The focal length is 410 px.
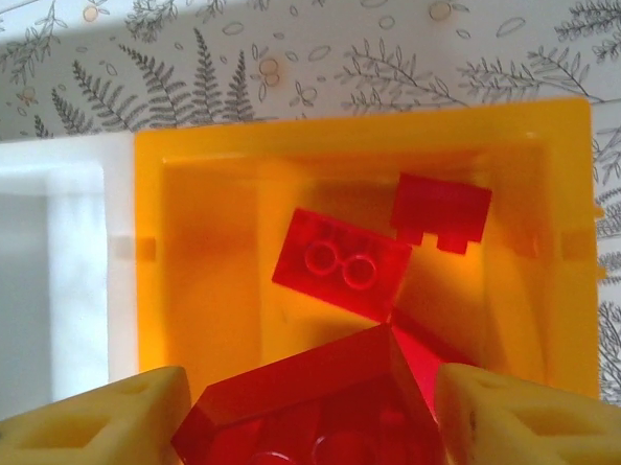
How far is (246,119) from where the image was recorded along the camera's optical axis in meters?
0.19

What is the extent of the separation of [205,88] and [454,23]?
11.7 cm

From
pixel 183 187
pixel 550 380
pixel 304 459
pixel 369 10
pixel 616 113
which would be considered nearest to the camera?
pixel 304 459

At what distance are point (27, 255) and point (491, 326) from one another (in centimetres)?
22.5

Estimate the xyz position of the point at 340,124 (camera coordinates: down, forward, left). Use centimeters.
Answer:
(-2.8, 10.8, -0.8)

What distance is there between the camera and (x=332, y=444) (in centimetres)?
7.9

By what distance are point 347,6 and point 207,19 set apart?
0.07m

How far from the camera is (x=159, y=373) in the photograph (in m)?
0.09

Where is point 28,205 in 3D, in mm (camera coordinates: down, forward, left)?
(-14, 202, 142)

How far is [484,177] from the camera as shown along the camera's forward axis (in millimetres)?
146

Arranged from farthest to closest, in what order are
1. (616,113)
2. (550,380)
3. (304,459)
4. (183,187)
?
(616,113) → (183,187) → (550,380) → (304,459)

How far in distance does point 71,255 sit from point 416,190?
0.18 meters

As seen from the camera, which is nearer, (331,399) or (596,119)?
(331,399)

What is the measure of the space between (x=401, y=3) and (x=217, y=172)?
114mm

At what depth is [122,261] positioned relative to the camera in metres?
0.12

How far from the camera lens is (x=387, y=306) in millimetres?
151

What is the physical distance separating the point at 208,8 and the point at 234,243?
121mm

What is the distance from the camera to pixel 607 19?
6.26 inches

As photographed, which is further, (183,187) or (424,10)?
(424,10)

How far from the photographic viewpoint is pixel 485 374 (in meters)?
0.08

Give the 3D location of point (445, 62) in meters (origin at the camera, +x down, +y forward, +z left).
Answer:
(-0.073, 0.173, -0.058)

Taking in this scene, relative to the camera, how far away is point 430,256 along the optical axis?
174mm

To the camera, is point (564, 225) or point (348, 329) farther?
point (348, 329)
